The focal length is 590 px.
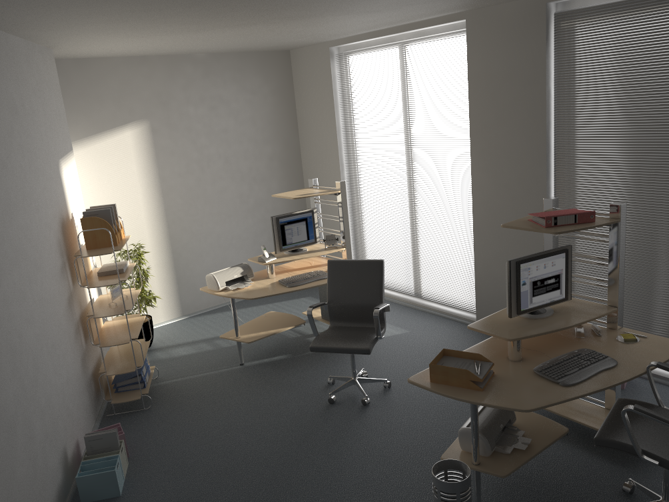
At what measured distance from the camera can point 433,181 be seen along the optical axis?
626cm

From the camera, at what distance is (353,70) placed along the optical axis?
6666 millimetres

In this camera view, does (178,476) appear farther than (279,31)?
No

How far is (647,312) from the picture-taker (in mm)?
4637

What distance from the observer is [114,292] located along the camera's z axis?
194 inches

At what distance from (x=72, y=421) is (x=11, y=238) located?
145 centimetres

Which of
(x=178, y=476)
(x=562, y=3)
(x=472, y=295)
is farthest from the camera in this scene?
(x=472, y=295)

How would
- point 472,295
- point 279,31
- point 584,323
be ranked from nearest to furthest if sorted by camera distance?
point 584,323 → point 279,31 → point 472,295

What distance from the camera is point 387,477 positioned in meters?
3.77

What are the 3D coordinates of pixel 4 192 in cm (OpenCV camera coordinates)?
(-196, -35, 351)

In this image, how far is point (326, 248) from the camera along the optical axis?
5983 millimetres

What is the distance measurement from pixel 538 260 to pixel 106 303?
136 inches

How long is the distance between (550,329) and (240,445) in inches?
90.8

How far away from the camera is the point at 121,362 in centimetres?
498

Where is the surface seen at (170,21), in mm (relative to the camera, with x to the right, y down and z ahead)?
(-1142, -1604, 4120)

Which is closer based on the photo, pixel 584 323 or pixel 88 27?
pixel 584 323

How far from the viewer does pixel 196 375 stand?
5481 millimetres

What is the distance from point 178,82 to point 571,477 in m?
5.46

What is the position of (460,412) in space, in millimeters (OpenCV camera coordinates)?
(949, 1212, 4444)

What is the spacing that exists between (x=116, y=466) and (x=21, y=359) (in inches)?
38.3

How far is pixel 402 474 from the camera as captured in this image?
379 cm

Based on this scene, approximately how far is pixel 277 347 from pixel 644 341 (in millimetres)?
3393
